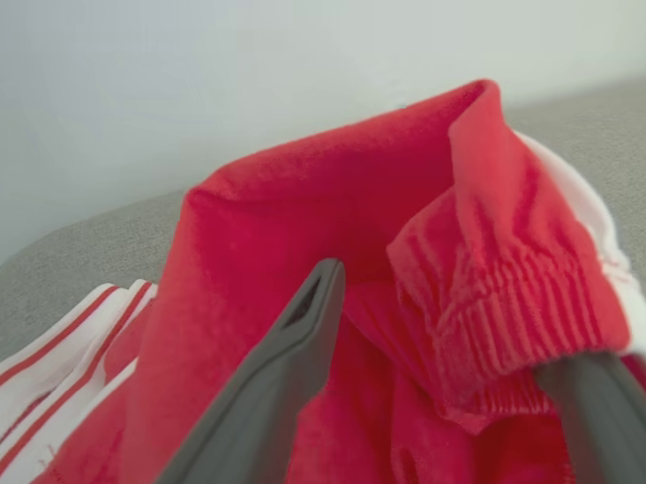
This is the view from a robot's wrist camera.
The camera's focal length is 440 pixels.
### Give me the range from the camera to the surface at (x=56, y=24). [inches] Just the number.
12

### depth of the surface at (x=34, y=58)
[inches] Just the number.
12

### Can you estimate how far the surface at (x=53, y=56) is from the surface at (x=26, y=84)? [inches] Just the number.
1

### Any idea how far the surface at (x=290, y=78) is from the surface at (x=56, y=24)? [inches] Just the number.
6

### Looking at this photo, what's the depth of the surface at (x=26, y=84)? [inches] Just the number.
13

